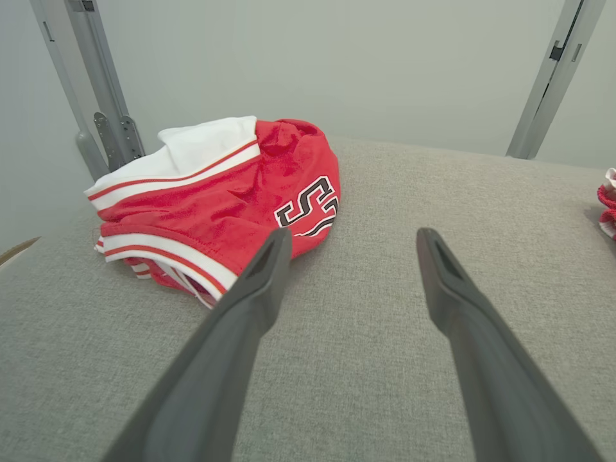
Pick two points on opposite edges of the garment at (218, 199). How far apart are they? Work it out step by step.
Physical size: about 20.9 cm
Edge pixels: (111, 260), (326, 139)
Apparent size = sqrt((326 - 111)^2 + (260 - 139)^2) = 247 px
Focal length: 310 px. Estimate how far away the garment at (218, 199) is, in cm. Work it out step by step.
Distance from the camera = focal length * physical size / apparent size = 310 * 20.9 / 247 = 26.2 cm
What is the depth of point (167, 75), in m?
0.727
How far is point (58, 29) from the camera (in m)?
0.591
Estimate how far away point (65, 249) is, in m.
0.257
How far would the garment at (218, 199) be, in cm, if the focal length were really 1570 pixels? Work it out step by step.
Distance from the camera = focal length * physical size / apparent size = 1570 * 20.9 / 247 = 132.8 cm
